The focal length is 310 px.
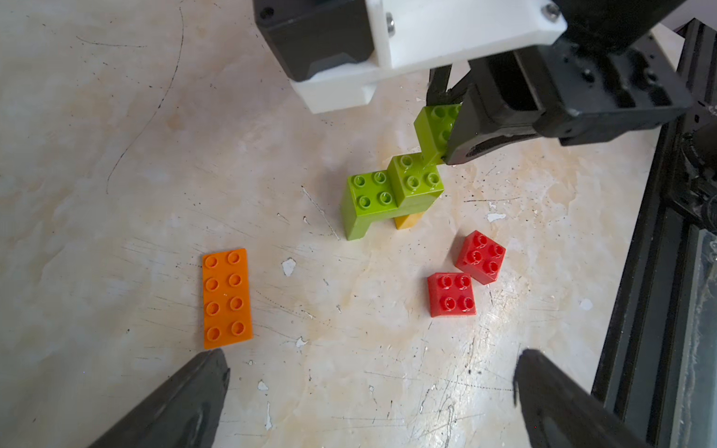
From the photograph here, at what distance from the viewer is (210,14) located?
0.34m

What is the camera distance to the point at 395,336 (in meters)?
0.26

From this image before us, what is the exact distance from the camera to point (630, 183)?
1.166 ft

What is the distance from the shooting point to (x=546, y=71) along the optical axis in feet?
0.31

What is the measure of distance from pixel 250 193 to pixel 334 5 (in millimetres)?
220

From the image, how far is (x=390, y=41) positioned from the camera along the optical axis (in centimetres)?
9.4

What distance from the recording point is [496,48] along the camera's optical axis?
0.309 feet

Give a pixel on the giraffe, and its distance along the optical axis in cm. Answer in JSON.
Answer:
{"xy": [391, 194], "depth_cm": 23.4}

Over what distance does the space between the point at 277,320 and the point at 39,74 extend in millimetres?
304

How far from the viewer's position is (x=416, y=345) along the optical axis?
26.2 cm

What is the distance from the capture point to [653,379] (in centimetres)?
28.4

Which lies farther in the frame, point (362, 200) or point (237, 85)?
point (237, 85)

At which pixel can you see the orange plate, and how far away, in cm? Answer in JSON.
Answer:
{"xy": [227, 298], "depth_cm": 24.1}

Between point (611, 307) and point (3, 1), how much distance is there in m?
0.66

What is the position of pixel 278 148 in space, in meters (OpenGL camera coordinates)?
(-0.076, 0.069, -0.297)

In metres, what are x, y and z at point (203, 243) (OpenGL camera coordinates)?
(-0.125, -0.014, -0.260)

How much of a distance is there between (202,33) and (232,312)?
0.28 metres

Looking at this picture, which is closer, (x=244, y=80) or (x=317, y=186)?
(x=317, y=186)

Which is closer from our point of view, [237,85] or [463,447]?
[463,447]
